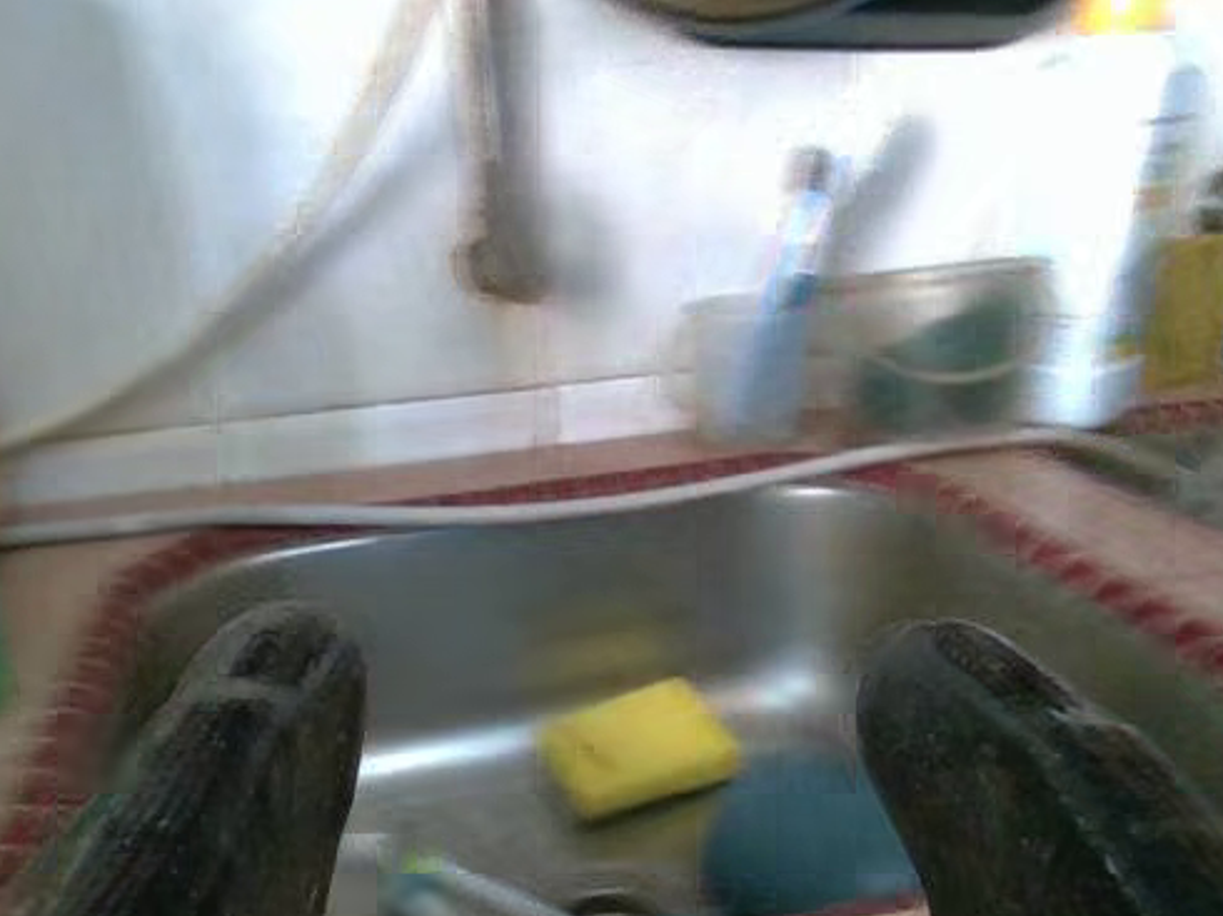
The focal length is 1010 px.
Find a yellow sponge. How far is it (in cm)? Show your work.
Pixel: (632, 750)
Opposite edges: (556, 776), (720, 722)
Span in pixels = sqrt((720 - 556)**2 + (776 - 722)**2) = 173 px
True span ~ 9.6 cm
Depth = focal length * true span / span in pixels = 1010 * 9.6 / 173 = 56.0 cm
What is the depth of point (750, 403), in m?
0.555
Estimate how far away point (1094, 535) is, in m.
0.441
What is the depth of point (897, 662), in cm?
9.7
